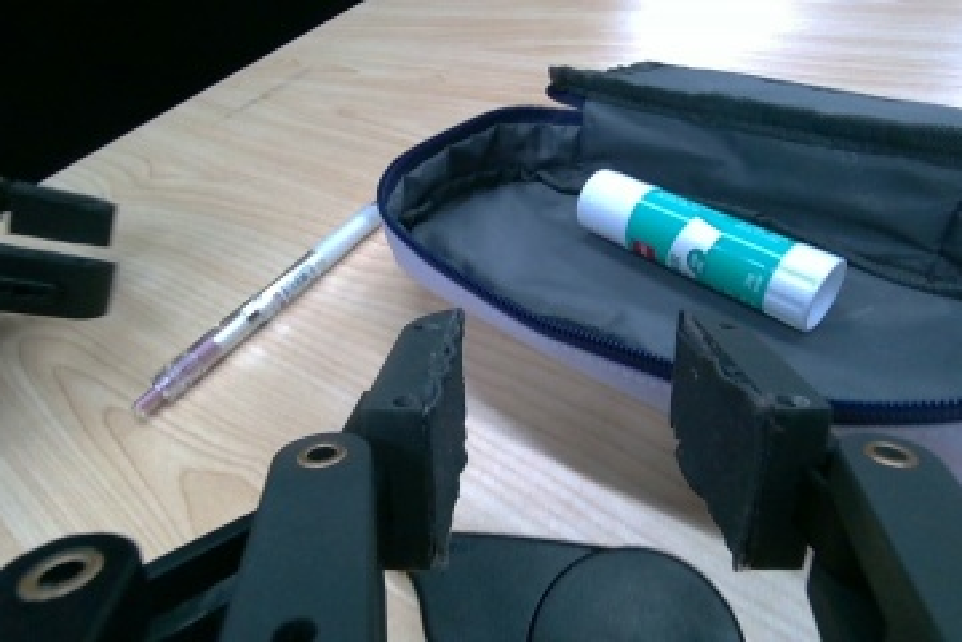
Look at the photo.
Set the gripper width for the green-and-white label at (725,252): how wide is it in centimeters?
2.4 centimetres

Along its longest axis, how long is the glue stick at (757,266)?
[A] 41.2 centimetres [B] 15.6 centimetres [C] 9.6 centimetres [D] 25.4 centimetres
[C] 9.6 centimetres

Confirm or deny: the glue stick at (757,266) is wider than 1 centimetre.
[A] No [B] Yes
[B] Yes

What's the depth of the pouch at (933,191) in this frame?
[A] 18.1 centimetres [B] 38.9 centimetres
[A] 18.1 centimetres

Sanity check: how long is the green-and-white label at (725,252) really?
[A] 1.8 centimetres [B] 3.1 centimetres [C] 1.0 centimetres [D] 5.4 centimetres
[D] 5.4 centimetres

